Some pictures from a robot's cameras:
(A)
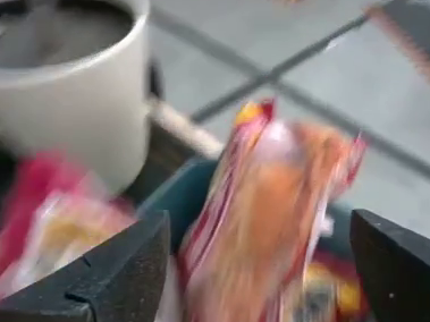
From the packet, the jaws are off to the left as seen in the photo.
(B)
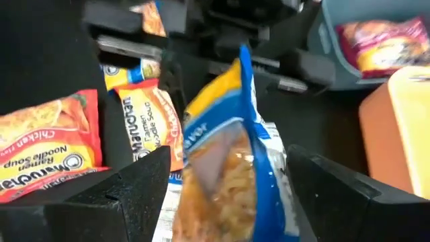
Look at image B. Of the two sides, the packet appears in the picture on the left.
